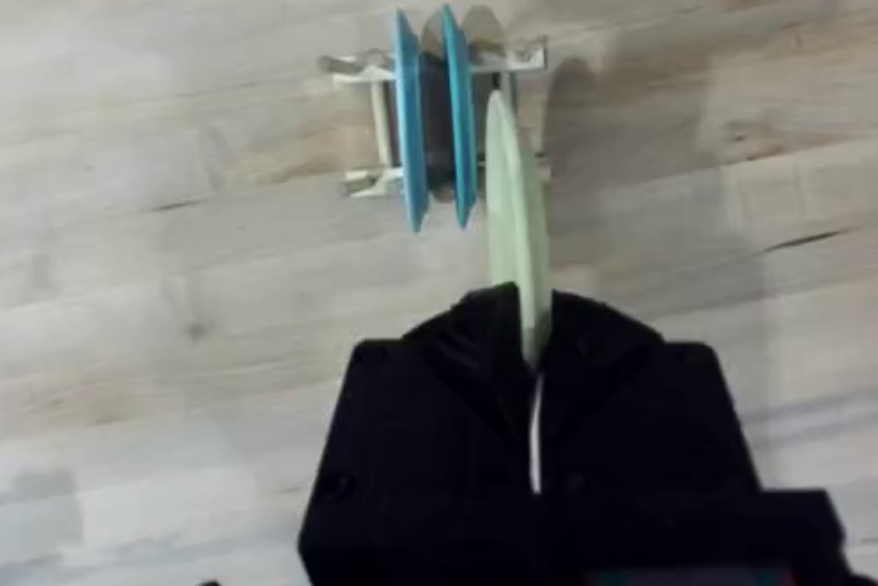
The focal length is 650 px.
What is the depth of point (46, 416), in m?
0.449
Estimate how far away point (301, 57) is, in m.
0.398
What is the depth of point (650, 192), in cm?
41.3
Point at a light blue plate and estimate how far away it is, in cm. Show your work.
Position in the image: (408, 53)
Edge pixels: (404, 14), (415, 230)
Span in pixels = sqrt((415 - 404)^2 + (230 - 14)^2) = 216 px
Actual span: about 10.7 cm
Distance = focal length * actual span / span in pixels = 650 * 10.7 / 216 = 32.2 cm
